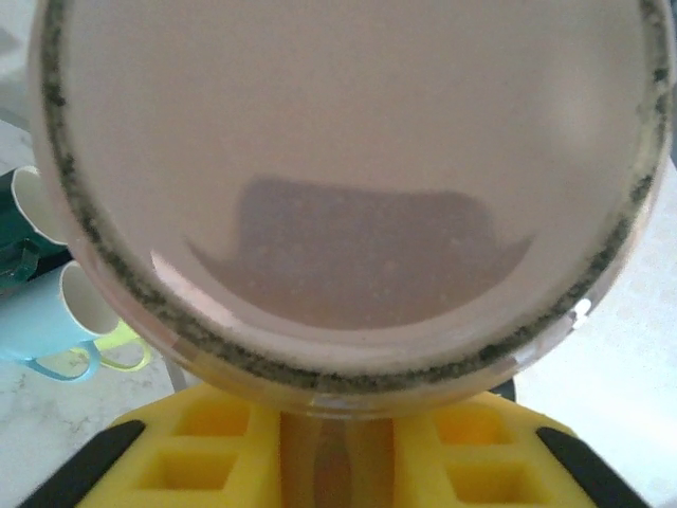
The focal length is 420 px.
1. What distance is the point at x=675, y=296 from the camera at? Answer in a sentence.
The estimated depth of the point at x=675, y=296 from the camera is 67.2 centimeters.
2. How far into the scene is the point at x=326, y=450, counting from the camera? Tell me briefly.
The depth of the point at x=326, y=450 is 7.4 centimeters.
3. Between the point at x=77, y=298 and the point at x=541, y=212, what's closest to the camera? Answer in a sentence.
Of the point at x=77, y=298 and the point at x=541, y=212, the one in front from the camera's view is the point at x=541, y=212.
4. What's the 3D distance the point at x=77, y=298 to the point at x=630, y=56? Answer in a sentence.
Between the point at x=77, y=298 and the point at x=630, y=56, the distance is 49.0 centimeters.
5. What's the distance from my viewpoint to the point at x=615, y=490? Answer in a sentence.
The camera is separated from the point at x=615, y=490 by 5.1 centimeters.
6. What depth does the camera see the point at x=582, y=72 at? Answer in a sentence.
In camera coordinates, the point at x=582, y=72 has a depth of 6.6 centimeters.
